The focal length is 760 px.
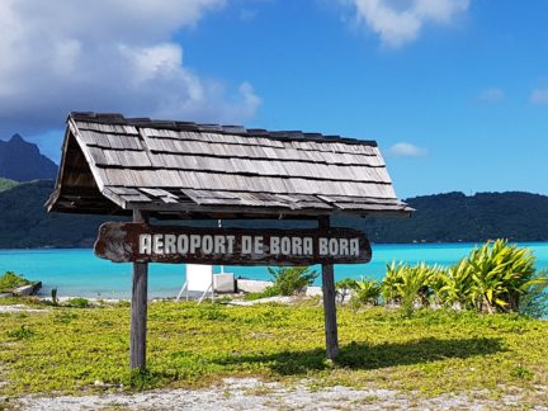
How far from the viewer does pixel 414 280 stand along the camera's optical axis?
21.0 meters

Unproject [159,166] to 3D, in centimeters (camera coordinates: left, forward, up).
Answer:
(158, 1130, 54)

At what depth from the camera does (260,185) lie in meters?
11.7

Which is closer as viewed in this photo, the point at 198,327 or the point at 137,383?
the point at 137,383

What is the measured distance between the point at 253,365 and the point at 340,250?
2.28 m

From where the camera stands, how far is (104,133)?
1131 centimetres

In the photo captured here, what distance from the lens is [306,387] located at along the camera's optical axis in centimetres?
1054

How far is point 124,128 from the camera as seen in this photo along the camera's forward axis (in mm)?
11611

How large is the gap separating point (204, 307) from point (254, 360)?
9523 mm

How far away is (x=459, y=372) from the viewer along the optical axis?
11153mm

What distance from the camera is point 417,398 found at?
9.44m

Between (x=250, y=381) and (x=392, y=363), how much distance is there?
8.02ft

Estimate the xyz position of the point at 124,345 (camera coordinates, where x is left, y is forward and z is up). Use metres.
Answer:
(2.74, 15.00, -2.66)

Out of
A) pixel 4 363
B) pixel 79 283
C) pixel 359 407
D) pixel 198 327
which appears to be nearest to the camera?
pixel 359 407

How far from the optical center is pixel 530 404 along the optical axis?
8.90 meters

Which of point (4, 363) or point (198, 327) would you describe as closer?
point (4, 363)

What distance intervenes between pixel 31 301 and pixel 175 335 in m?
11.3

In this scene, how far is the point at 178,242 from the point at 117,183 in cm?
116

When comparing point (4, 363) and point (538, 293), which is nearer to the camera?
point (4, 363)

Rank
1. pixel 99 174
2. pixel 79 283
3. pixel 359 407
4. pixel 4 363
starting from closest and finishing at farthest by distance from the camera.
pixel 359 407 < pixel 99 174 < pixel 4 363 < pixel 79 283

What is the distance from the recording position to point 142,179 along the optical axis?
36.3ft

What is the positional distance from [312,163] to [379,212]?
138cm

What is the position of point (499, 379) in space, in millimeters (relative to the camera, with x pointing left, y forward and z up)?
(-3213, 10455, -2514)
